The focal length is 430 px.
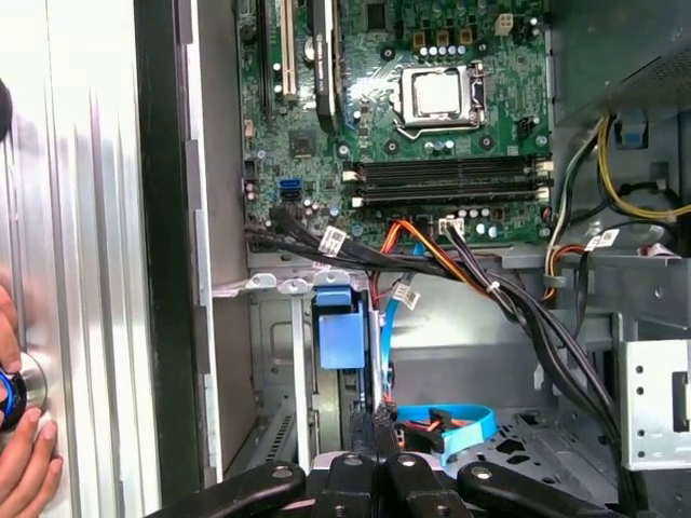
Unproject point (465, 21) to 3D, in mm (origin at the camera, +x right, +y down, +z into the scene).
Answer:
(95, -193, 335)

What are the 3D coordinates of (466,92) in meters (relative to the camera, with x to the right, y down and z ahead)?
(0.095, -0.135, 0.334)

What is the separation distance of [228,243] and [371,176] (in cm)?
12.1

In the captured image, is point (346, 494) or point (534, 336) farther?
point (534, 336)

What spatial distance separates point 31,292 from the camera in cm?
37.7

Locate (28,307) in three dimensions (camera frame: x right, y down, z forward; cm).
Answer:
(-28.4, 3.9, 37.7)

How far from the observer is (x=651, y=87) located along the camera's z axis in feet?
0.875

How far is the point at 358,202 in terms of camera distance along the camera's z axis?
32.1cm

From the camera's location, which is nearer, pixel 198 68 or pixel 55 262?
pixel 198 68

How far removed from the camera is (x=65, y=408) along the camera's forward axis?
1.241 ft

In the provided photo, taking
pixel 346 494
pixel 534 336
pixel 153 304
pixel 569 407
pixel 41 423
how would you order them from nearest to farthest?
pixel 346 494, pixel 153 304, pixel 534 336, pixel 569 407, pixel 41 423

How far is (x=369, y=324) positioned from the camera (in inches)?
8.53

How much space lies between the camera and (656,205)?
13.41 inches

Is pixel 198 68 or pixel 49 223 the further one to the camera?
pixel 49 223

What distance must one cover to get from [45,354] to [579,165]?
0.479 m

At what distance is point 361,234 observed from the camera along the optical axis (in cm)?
34.2

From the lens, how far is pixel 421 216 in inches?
12.55

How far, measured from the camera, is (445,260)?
290 millimetres

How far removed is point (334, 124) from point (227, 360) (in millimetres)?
178

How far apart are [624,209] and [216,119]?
0.967ft

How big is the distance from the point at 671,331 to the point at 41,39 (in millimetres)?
512

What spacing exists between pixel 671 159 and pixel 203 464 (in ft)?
1.320

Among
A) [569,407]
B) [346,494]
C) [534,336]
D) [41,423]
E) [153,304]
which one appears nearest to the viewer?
[346,494]
